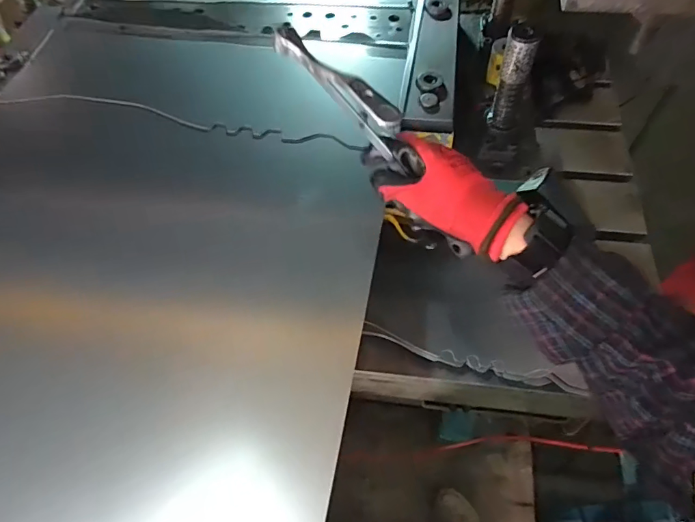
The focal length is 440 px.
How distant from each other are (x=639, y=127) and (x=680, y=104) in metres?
0.293

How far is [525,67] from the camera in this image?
1.704 ft

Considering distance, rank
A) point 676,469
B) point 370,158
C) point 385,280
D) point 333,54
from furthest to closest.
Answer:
point 385,280 > point 333,54 > point 370,158 > point 676,469

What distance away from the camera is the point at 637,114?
2.145m

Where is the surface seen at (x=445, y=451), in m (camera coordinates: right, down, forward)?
(0.274, 0.513, 1.204)

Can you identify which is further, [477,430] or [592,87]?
[477,430]

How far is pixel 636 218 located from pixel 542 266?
0.698 m

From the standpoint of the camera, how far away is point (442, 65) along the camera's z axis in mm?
633

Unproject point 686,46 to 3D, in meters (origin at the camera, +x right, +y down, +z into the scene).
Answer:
(1.293, -0.815, 1.557)

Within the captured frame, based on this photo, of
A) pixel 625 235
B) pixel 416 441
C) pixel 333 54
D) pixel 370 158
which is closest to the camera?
pixel 370 158

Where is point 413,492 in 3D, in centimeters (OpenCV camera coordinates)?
(18.2, 60.9, 118.9)

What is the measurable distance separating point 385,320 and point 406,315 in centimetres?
3.6

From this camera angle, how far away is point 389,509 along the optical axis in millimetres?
1176

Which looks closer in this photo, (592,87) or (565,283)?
(565,283)

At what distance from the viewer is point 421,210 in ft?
1.148

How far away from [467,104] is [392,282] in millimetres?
335

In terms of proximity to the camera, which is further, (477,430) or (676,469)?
(477,430)

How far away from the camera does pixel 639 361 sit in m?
0.306

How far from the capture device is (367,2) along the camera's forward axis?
0.721 metres

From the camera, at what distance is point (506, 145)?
61.6cm

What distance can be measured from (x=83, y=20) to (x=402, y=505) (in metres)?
1.261

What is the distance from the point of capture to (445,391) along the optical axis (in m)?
0.803

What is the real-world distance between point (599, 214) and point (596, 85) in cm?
32.7
